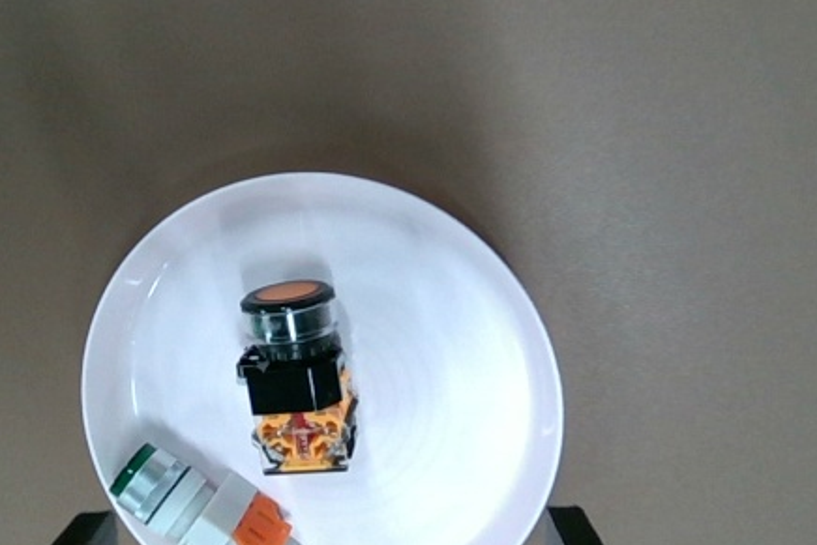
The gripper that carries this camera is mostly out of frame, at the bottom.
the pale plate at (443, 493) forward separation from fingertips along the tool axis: 5 in
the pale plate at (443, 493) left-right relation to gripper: Right
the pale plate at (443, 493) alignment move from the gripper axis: Right 1 in / down 2 in
